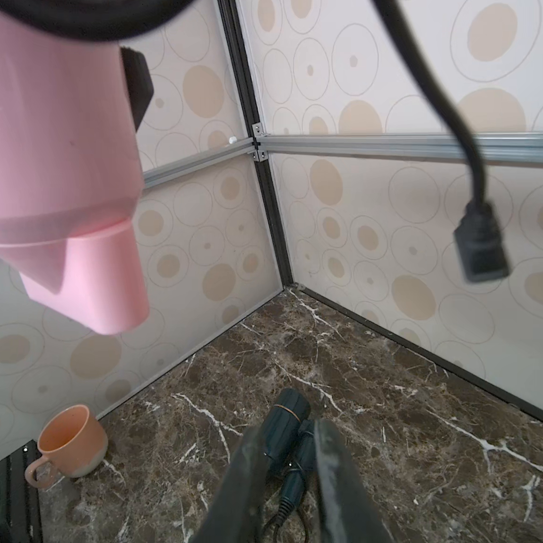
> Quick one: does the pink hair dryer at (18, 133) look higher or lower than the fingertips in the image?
higher
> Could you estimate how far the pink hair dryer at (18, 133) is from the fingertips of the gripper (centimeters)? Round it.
11
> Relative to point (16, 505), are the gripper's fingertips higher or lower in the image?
higher
